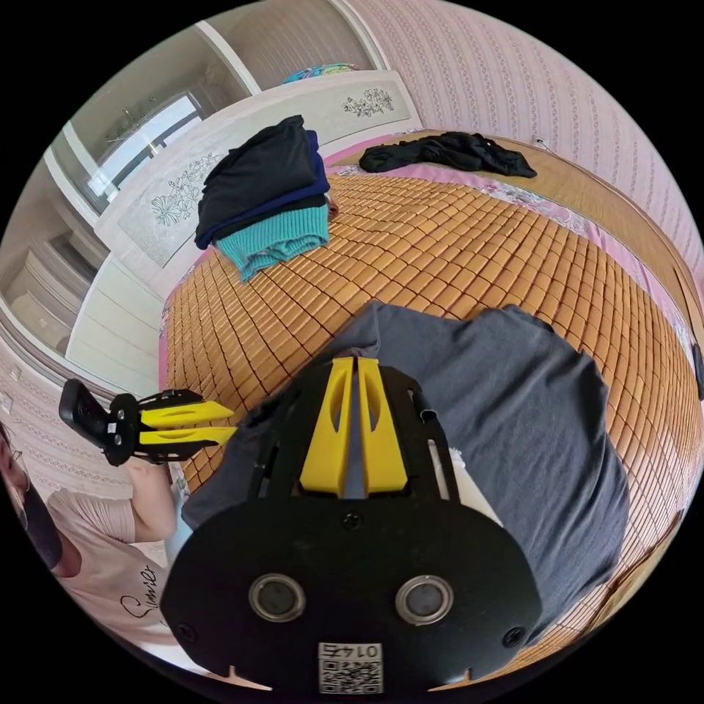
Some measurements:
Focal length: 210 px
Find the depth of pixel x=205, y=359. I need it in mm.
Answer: 328 mm, roughly.
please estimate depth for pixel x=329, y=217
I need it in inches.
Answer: I'd say 14.9 in.
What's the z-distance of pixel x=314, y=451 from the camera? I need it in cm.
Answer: 6.7 cm.
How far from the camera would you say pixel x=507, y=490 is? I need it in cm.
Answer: Estimated at 13.0 cm.
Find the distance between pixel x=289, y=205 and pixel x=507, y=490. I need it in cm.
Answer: About 49.8 cm, straight-line.
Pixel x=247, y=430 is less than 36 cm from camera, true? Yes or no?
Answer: Yes.
